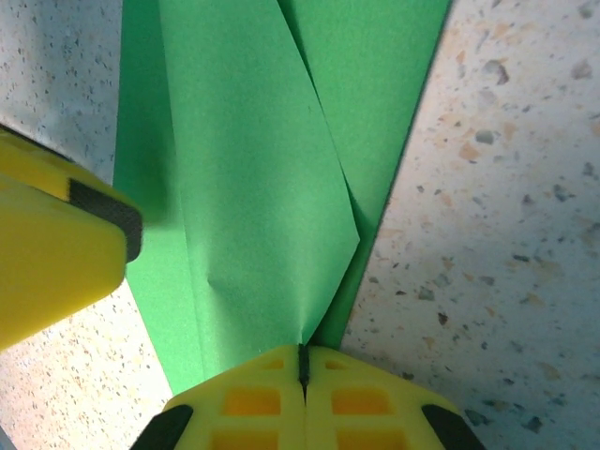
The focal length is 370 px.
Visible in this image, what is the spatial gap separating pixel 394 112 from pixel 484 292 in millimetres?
38

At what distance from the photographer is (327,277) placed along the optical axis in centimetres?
8.4

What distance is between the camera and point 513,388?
68 millimetres

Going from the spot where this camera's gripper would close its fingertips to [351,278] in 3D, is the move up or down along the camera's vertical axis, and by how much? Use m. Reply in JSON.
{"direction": "up", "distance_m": 0.023}

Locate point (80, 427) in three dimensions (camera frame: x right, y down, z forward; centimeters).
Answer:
(-11.8, 10.6, 19.4)

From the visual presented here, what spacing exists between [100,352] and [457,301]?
0.516 feet

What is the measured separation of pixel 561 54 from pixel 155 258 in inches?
4.69

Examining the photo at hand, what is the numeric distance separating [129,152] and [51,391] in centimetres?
17.1

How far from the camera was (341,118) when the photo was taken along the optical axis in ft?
0.248

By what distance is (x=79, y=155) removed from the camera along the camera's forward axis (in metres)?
0.142

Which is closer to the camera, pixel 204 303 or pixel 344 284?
pixel 344 284

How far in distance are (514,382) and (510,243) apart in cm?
2.7

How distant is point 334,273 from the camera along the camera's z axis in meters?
0.083

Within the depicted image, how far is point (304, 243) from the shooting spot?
0.281 feet

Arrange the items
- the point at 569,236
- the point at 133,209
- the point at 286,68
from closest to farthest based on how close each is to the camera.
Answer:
1. the point at 569,236
2. the point at 286,68
3. the point at 133,209

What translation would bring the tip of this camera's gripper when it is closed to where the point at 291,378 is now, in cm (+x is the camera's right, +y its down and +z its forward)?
(-0.3, -0.5, -2.1)

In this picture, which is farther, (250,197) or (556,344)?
(250,197)

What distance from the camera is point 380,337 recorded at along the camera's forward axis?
0.269ft

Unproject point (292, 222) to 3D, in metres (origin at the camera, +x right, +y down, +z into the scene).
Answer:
(-0.002, -0.001, 0.086)

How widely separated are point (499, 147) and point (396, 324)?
0.134 ft

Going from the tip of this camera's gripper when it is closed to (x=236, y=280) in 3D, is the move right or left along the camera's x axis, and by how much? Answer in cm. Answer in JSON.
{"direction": "left", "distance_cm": 1.9}

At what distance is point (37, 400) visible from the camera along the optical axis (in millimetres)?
225

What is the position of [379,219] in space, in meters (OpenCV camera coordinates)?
(0.016, -0.002, 0.077)

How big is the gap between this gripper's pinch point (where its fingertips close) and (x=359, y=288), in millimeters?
26

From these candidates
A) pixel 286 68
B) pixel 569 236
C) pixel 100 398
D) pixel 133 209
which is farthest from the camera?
pixel 100 398

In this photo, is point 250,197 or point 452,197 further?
point 250,197

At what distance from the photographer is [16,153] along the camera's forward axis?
3.82 inches
